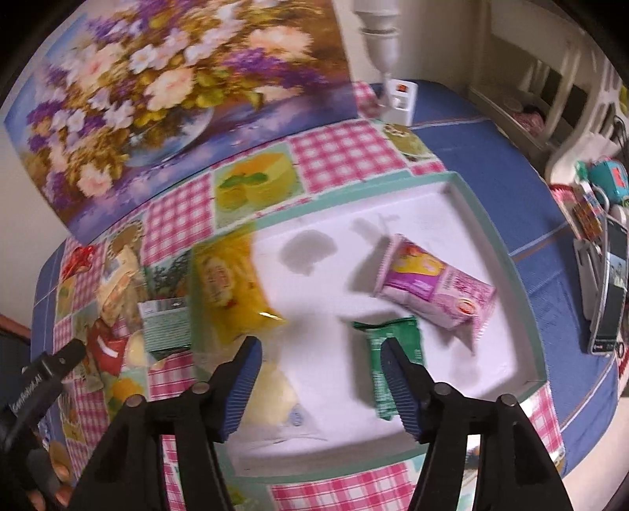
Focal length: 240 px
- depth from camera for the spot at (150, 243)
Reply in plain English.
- It's about 28.0 cm away.
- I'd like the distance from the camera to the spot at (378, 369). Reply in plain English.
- I'd estimate 16.0 cm.
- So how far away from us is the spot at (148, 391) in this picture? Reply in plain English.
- 20.5 cm, roughly.
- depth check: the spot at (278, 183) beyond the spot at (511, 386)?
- Yes
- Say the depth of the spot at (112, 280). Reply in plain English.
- That's 22.6 cm.
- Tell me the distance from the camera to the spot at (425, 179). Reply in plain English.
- 21.6 cm, roughly.
